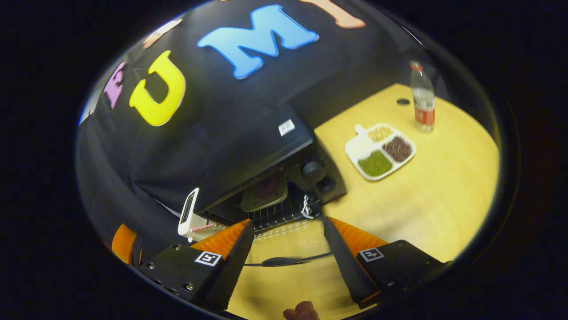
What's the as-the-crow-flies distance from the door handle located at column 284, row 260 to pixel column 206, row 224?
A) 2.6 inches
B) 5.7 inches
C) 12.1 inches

C)

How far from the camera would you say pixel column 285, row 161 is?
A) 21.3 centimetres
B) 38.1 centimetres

A)

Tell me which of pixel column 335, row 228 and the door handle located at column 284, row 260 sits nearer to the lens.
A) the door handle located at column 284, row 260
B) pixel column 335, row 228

B)

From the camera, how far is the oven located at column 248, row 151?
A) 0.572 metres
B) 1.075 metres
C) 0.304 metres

C)

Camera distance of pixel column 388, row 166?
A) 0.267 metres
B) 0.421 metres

A)

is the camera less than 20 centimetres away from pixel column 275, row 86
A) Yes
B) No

B)

